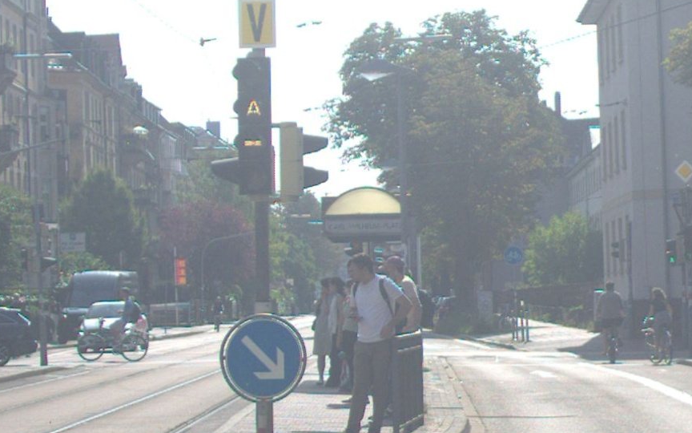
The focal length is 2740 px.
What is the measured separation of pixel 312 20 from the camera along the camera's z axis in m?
21.6

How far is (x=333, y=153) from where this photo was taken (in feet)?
71.6

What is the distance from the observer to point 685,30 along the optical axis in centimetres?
7662

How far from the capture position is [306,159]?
2171cm

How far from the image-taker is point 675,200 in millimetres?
76586

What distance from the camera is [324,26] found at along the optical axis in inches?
858

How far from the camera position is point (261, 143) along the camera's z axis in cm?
2157
